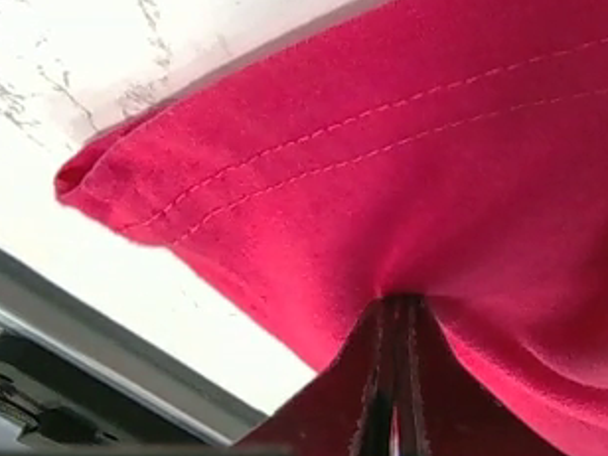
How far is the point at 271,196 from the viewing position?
131 millimetres

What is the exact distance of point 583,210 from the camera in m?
0.11

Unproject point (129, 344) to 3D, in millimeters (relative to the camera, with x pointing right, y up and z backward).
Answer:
(-52, -35, -241)

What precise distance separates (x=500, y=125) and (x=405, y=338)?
0.04 m

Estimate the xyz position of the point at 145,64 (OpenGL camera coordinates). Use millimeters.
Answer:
(-25, 26, -126)

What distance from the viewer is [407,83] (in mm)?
103

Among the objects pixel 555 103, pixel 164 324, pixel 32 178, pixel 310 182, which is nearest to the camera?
pixel 555 103

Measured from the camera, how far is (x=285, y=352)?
0.20 m

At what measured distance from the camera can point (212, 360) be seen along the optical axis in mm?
217

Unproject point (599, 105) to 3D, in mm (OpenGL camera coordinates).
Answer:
(37, 15, -93)

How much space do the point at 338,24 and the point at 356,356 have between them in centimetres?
4.7

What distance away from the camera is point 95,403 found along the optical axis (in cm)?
26.5

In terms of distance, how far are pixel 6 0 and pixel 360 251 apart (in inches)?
2.72

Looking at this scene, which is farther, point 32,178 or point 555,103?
point 32,178

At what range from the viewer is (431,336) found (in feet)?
0.40

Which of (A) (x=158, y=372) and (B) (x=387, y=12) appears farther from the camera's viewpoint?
(A) (x=158, y=372)

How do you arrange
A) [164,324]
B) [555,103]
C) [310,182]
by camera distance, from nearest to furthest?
[555,103], [310,182], [164,324]

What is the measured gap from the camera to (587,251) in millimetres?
115

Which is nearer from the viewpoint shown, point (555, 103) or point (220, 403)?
point (555, 103)

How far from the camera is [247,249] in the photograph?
0.475 feet

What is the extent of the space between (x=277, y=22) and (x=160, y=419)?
0.19 m

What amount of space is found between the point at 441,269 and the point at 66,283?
0.12 m

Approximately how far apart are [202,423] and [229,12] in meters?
0.18
